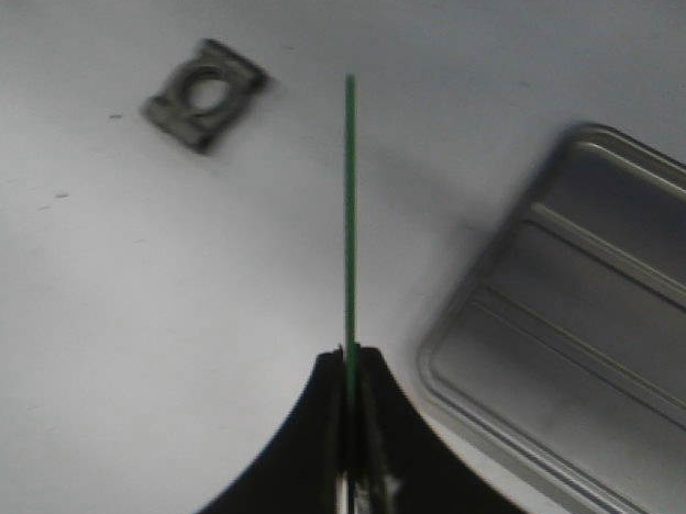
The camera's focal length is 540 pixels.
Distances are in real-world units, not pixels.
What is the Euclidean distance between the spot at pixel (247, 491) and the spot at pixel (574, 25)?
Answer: About 29.4 cm
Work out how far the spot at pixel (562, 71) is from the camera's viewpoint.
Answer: About 27.6 cm
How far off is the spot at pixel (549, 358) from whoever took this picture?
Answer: About 23.3 cm
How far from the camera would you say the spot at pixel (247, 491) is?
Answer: About 6.8 cm
